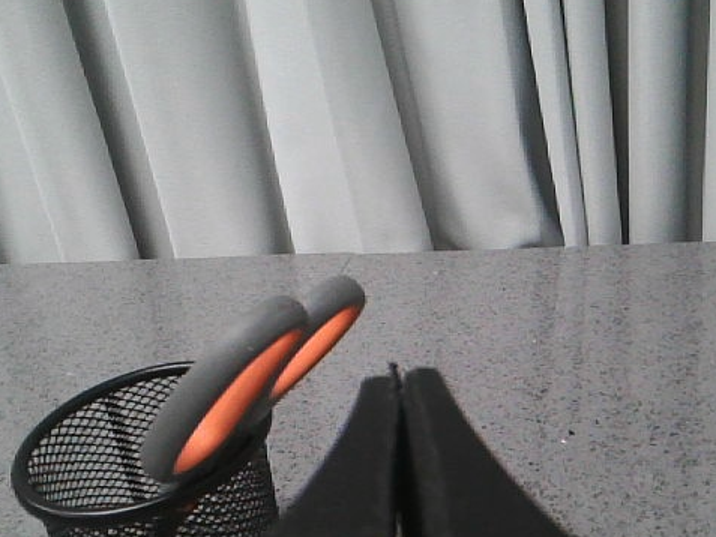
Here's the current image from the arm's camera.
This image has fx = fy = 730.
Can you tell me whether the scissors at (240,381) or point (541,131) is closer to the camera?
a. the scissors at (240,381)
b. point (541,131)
a.
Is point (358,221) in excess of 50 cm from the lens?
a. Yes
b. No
a.
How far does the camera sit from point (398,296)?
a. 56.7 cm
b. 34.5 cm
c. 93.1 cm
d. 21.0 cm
a.
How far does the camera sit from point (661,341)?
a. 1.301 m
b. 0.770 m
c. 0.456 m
c.
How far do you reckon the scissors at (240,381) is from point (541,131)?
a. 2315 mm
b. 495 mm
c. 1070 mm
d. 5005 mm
b.
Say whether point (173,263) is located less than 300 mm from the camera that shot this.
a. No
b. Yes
a.
